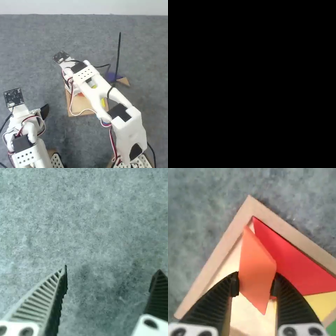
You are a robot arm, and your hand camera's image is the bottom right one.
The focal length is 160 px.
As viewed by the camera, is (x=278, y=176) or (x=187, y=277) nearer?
(x=278, y=176)

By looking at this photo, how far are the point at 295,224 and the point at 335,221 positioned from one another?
0.030 metres

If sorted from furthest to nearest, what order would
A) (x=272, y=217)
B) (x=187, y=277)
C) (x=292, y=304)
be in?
(x=187, y=277) > (x=272, y=217) > (x=292, y=304)

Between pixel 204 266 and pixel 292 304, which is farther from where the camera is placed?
pixel 204 266

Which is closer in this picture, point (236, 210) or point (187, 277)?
point (236, 210)

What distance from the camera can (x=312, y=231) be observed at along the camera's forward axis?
122 millimetres

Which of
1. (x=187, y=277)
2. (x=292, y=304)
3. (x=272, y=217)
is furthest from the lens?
(x=187, y=277)

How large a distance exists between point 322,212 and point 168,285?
141mm

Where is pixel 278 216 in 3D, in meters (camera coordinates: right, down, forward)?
(0.020, -0.027, 0.118)

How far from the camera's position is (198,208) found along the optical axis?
0.391 ft

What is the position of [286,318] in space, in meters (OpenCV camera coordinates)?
(0.018, 0.034, 0.082)

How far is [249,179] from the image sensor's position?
111 millimetres

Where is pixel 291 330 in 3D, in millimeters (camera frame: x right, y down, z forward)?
(18, 37, 74)

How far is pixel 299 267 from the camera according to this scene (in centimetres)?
12.3

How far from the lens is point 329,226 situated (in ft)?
0.395

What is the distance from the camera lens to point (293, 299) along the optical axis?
0.095 m

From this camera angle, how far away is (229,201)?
11.7 cm

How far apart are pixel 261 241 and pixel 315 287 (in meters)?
0.059

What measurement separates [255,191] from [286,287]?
71 mm

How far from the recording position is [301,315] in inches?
3.30

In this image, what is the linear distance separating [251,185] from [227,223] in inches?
1.30

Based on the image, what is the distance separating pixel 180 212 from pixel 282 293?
0.094m

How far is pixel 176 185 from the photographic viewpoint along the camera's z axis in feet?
0.375
